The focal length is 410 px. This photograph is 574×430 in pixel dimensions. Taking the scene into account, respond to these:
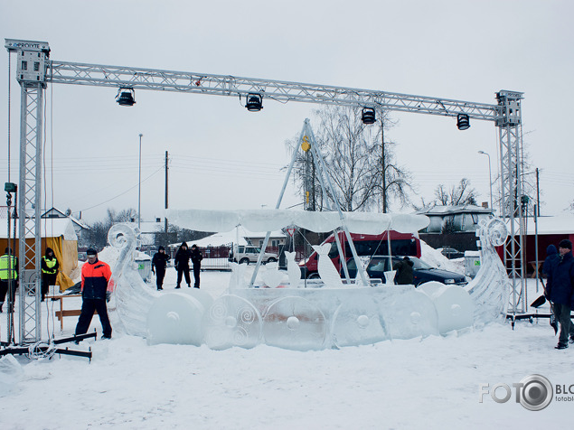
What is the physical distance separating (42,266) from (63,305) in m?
1.39

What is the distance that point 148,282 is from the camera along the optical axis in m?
17.1

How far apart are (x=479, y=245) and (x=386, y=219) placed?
2508 mm

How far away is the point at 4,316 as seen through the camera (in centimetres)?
1024

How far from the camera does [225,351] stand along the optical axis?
6.31 meters

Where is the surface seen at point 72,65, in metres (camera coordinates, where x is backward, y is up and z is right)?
(-7.72, 2.81, -4.02)

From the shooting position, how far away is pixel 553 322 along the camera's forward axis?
7.13 meters

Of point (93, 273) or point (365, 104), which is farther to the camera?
point (365, 104)

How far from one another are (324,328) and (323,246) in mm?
2456

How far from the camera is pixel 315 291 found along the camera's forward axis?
22.1 feet

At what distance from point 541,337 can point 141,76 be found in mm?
9011

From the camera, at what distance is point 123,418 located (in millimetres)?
3991

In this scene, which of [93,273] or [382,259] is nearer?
[93,273]

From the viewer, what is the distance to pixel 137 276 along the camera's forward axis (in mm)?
7520

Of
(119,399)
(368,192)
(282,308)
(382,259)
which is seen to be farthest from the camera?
(368,192)

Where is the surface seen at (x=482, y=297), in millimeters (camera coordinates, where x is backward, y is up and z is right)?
(-8070, -1617, 3818)

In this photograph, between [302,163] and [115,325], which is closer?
[115,325]

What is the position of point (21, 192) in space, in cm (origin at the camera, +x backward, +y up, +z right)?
(-641, 34, -414)

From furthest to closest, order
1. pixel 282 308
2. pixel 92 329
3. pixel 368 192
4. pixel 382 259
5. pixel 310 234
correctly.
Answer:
1. pixel 310 234
2. pixel 368 192
3. pixel 382 259
4. pixel 92 329
5. pixel 282 308

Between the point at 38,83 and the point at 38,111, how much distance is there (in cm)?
49

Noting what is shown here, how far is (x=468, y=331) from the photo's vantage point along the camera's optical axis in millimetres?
7443

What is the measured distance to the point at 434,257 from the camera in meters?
22.2

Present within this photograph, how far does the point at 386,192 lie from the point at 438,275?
13800 millimetres
